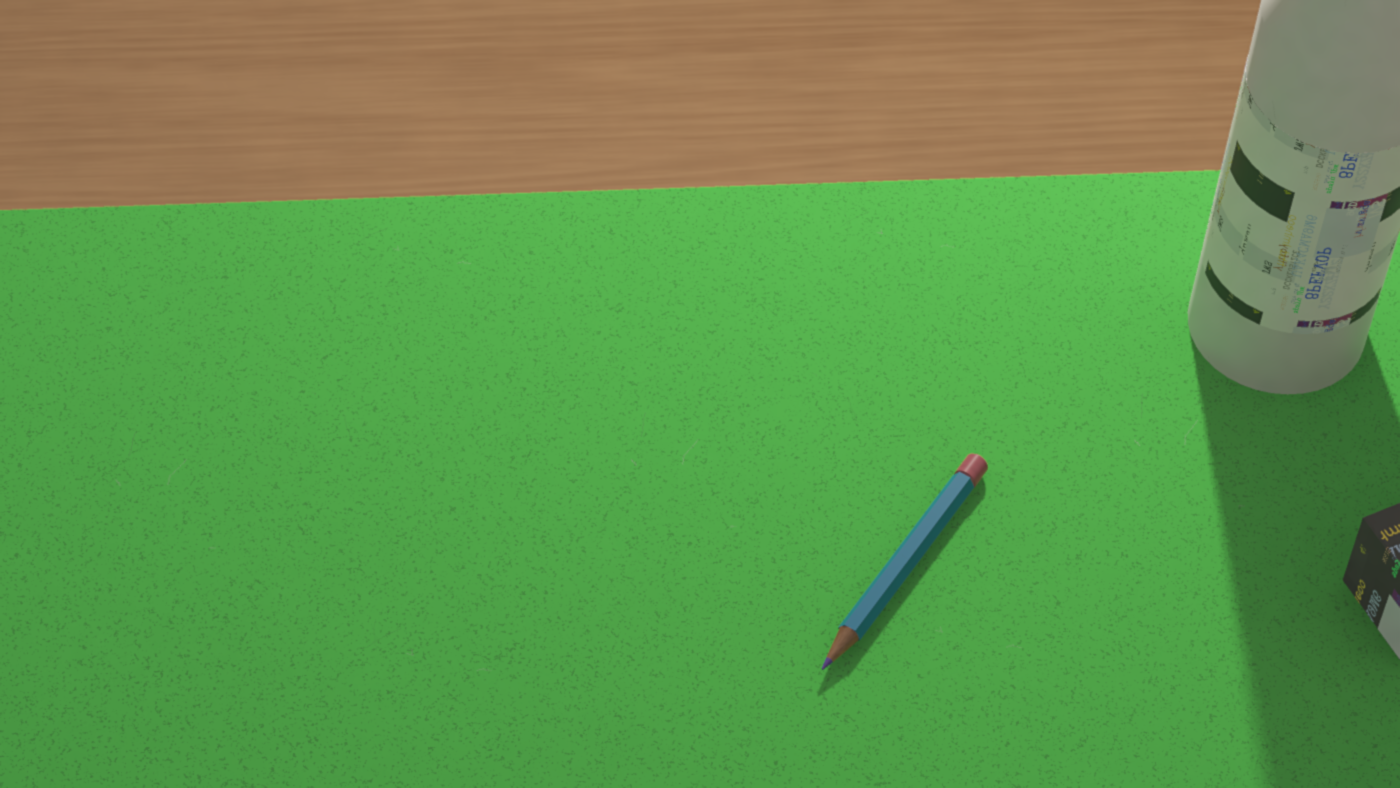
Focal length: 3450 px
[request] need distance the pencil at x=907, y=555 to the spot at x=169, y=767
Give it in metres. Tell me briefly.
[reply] Roughly 0.30 m in a straight line.
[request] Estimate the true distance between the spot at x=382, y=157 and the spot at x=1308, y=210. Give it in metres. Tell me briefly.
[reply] roughly 1.09 m
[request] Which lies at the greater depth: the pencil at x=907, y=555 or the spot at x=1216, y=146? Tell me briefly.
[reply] The spot at x=1216, y=146 is farther.
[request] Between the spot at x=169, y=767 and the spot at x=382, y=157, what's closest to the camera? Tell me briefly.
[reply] Closer: the spot at x=169, y=767
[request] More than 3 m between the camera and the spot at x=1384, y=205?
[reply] no
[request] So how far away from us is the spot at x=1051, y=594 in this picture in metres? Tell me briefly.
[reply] Around 1.38 m.
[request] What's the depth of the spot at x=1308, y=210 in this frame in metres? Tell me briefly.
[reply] 1.36 m.
